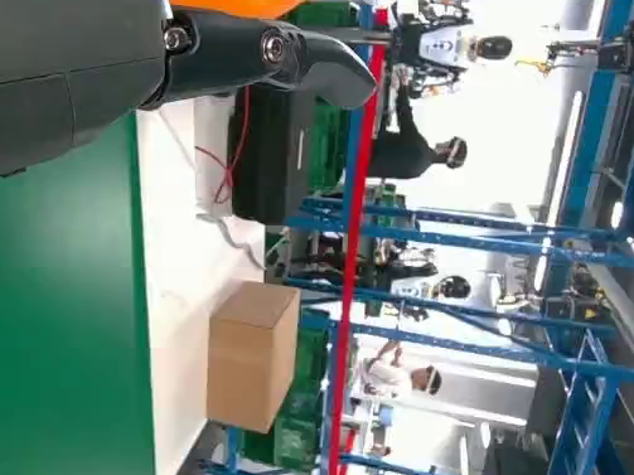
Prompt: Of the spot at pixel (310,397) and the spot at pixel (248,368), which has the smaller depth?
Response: The spot at pixel (248,368)

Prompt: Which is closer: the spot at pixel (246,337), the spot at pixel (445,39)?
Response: The spot at pixel (246,337)

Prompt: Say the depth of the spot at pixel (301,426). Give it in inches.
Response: 111.8 inches

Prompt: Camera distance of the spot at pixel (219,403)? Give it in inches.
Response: 38.9 inches

